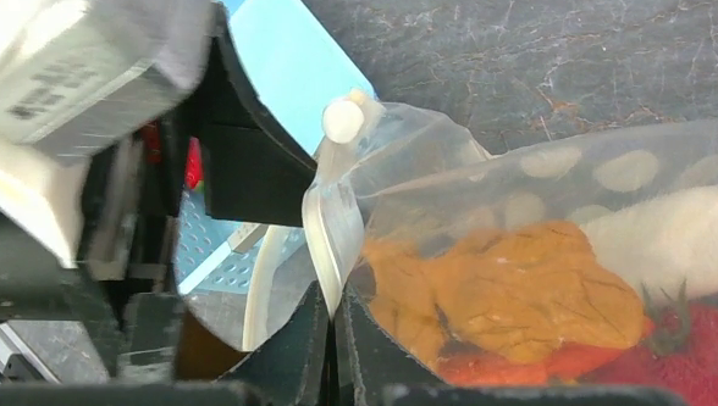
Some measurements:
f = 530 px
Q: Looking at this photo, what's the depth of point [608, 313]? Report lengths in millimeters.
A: 265
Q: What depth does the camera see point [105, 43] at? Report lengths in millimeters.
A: 90
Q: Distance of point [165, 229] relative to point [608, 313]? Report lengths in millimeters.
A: 216
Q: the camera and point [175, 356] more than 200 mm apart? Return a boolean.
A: false
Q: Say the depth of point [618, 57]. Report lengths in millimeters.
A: 348
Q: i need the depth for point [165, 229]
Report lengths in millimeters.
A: 174
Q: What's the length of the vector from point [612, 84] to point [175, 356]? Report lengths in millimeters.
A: 330
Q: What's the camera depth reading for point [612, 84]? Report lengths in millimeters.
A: 346
